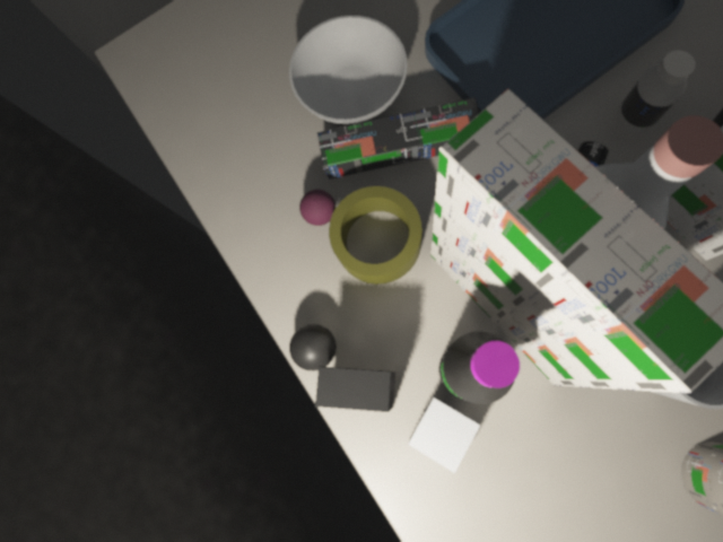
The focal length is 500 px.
- camera to the box at 355,388 distance pls
A. 18 inches B. 84 inches C. 39 inches
- A
- What is the depth value of the bottle at 485,365?
A. 103 inches B. 51 inches C. 26 inches D. 13 inches
- D
- How far into the scene is the spot at 278,413, counting from the camera?
A. 64 inches B. 36 inches C. 20 inches D. 11 inches
- B
- How far from the camera would you say the spot at 532,352 is?
A. 20 inches B. 47 inches C. 73 inches D. 31 inches
- A
- Check whether the distance from the camera to the bowl at 348,69 exceeds 40 inches.
A. No B. Yes
- A
